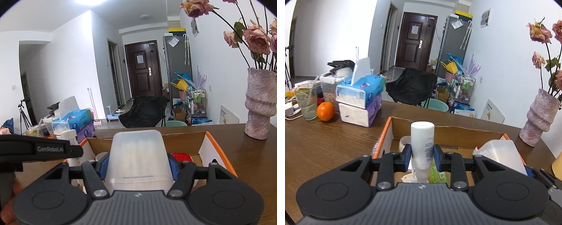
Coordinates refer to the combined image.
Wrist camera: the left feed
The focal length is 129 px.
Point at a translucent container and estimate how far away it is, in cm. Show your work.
Pixel: (138, 155)
Edge pixels: (108, 162), (168, 160)
Size in pixels = sqrt((168 - 108)^2 + (162 - 160)^2) = 60 px
Physical size ≈ 5.4 cm
Depth = focal length * physical size / size in pixels = 129 * 5.4 / 60 = 11.6 cm
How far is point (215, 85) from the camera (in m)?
1.329
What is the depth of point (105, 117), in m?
2.875
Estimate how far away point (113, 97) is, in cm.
337.4
